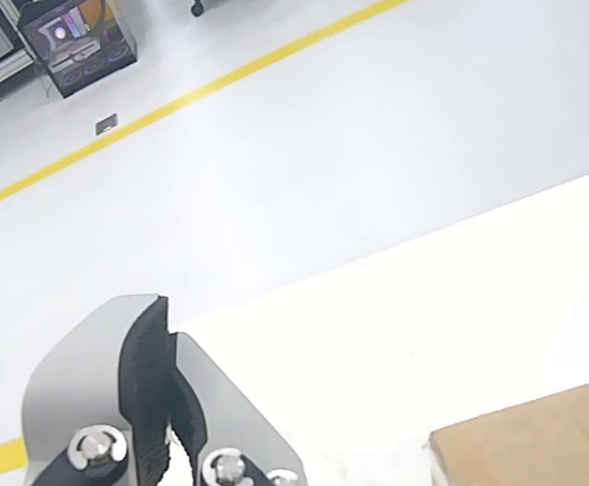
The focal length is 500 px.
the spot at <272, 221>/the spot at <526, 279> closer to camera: spot at <526, 279>
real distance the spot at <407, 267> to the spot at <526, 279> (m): 0.111
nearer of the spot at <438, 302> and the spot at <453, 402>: spot at <453, 402>
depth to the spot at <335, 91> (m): 1.975
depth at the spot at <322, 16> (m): 2.369
